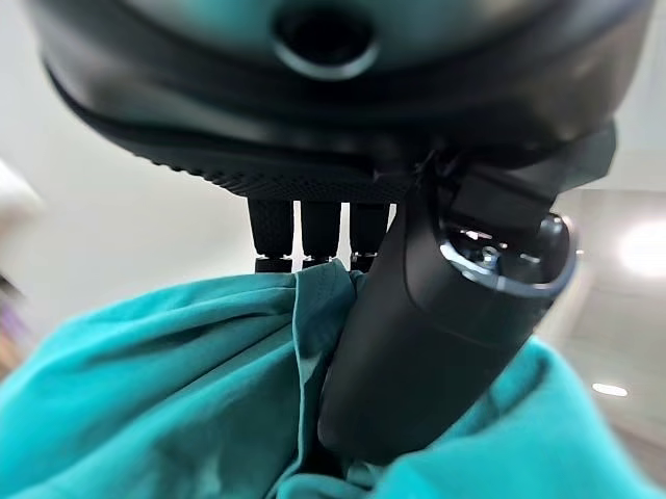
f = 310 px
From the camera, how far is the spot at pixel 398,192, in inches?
3.5 in

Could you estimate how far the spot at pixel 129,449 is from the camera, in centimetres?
8.8 cm

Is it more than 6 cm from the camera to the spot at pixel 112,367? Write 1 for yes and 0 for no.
1

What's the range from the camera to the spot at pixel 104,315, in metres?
0.105 m

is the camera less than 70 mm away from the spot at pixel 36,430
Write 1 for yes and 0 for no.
0

